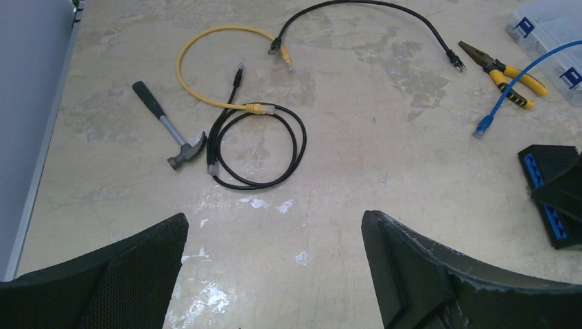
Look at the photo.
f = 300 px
Q1. Which image direction, left or right, takes a centred tool toward the hammer at (169, 130)?
[A] left
[B] right
A1. A

Q2. Hauling the blue plug at (484, 127) over to the hammer at (169, 130), which side of the blue plug at (484, 127) is the leading side, right or left?
[A] right
[B] left
A2. B

